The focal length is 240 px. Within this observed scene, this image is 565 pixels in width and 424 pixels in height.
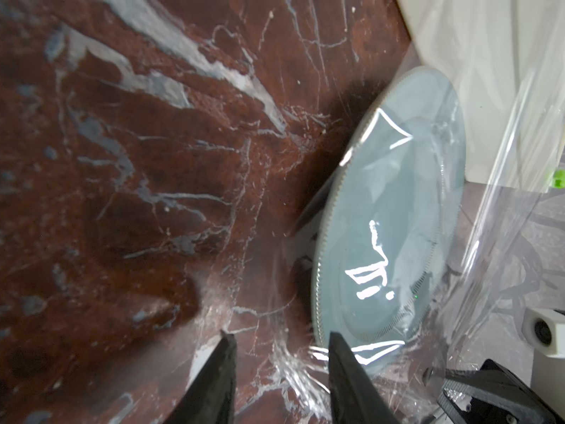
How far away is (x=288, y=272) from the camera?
0.137 m

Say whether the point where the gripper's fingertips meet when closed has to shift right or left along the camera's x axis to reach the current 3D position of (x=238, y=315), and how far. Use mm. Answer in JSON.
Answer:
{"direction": "left", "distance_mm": 22}

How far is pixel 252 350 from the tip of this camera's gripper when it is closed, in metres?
0.044

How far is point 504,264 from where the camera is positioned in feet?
2.138

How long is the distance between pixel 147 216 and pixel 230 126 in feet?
0.148

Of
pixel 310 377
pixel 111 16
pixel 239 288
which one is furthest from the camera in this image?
pixel 310 377

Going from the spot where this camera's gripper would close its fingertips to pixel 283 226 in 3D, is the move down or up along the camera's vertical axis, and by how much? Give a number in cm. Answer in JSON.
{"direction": "up", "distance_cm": 4.3}

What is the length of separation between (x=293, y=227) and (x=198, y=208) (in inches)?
2.16

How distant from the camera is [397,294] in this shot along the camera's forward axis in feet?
0.695

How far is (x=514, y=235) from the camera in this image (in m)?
0.654

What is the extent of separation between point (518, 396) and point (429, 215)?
162mm

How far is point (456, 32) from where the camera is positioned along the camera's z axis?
6.47 inches

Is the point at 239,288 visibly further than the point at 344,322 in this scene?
No

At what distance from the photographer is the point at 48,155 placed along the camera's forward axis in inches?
2.58

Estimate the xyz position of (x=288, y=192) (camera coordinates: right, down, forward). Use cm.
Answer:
(0.3, -0.9, 12.4)

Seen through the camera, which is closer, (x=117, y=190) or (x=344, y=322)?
(x=117, y=190)

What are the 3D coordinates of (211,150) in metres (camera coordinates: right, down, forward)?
(-0.028, -0.023, 0.094)

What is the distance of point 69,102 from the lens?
0.066 meters

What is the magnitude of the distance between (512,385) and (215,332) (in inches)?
11.02

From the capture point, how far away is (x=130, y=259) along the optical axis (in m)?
0.084

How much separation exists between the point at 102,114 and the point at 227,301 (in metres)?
0.084

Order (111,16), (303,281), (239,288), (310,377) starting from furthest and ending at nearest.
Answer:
(310,377) → (303,281) → (239,288) → (111,16)

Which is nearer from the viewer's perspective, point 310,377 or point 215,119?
point 215,119

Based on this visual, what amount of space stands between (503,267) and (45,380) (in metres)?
0.897

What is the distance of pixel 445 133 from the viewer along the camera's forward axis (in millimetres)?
194

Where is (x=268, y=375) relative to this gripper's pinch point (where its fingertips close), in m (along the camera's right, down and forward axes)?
(-0.009, 0.042, 0.048)

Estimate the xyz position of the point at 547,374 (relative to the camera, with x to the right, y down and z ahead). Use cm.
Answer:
(23.5, 13.4, 21.0)
